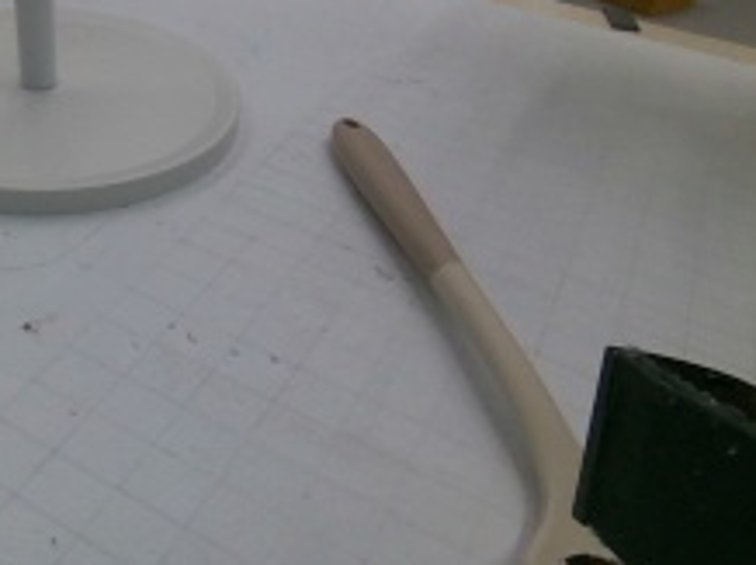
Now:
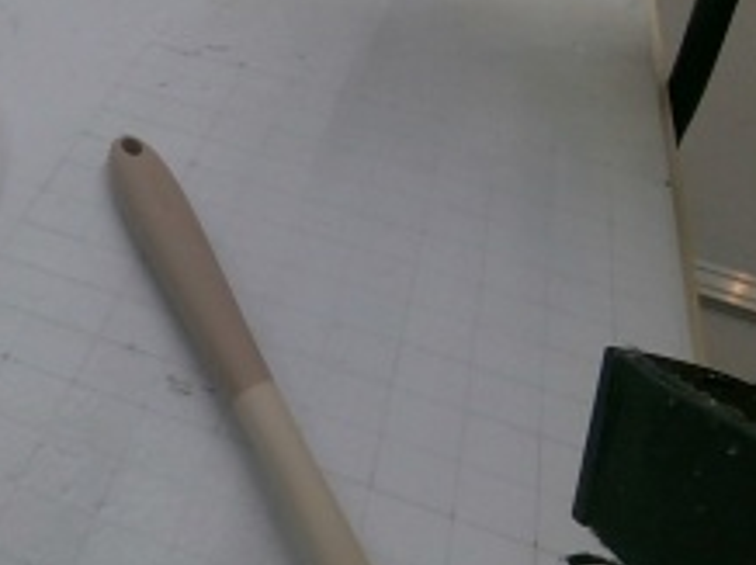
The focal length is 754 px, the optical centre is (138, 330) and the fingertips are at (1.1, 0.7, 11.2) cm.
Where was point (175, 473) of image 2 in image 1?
[379, 321]
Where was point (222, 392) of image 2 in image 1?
[418, 278]
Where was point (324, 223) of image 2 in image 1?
[503, 195]
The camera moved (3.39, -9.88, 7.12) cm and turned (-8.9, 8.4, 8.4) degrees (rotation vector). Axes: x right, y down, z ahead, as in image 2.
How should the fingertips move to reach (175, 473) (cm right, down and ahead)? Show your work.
Same point in image 1: (379, 321)
Lens distortion: small
Corrected for the turn = (379, 321) rotated by (8.9, -8.4, -8.4) degrees = (253, 179)
Parallax in y = 179 − 473 = -294 px
Pixels from centre = 179 − 330 = -151 px
Depth = (focal length × move down − pixels from centre × move ahead) / parallax = (754 × (-9.88) − (-151) × 7.12) / (-294) = (-7449.52 − (-1075.12)) / (-294) = -6374.4 / (-294) = 21.7 cm
Right of the camera = (x − centre x) × depth / focal length = (175 − 138) × 21.7 / 754 = 1.1 cm
Down from the camera = (y − centre y) × depth / focal length = (473 − 330) × 21.7 / 754 = 4.1 cm
Offset = (right, down, depth) − fingertips = (1.1, 4.1, 21.7) − (1.1, 0.7, 11.2) = (0.0, 3.4, 10.5) cm
Would closing now pinch that exact spot? no
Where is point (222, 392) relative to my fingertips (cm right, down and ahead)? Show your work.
Same point in image 1: (418, 278)
Lens distortion: small
Corrected for the turn = (418, 278) rotated by (8.9, -8.4, -8.4) degrees = (285, 131)
Parallax in y = 131 − 392 = -261 px
Pixels from centre = 131 − 330 = -199 px
Depth = (focal length × move down − pixels from centre × move ahead) / parallax = (754 × (-9.88) − (-199) × 7.12) / (-261) = (-7449.52 − (-1416.88)) / (-261) = -6032.64 / (-261) = 23.1 cm
Right of the camera = (x − centre x) × depth / focal length = (222 − 138) × 23.1 / 754 = 2.6 cm
Down from the camera = (y − centre y) × depth / focal length = (392 − 330) × 23.1 / 754 = 1.9 cm
Offset = (right, down, depth) − fingertips = (2.6, 1.9, 23.1) − (1.1, 0.7, 11.2) = (1.5, 1.2, 11.9) cm
Would closing now pinch that exact spot? no
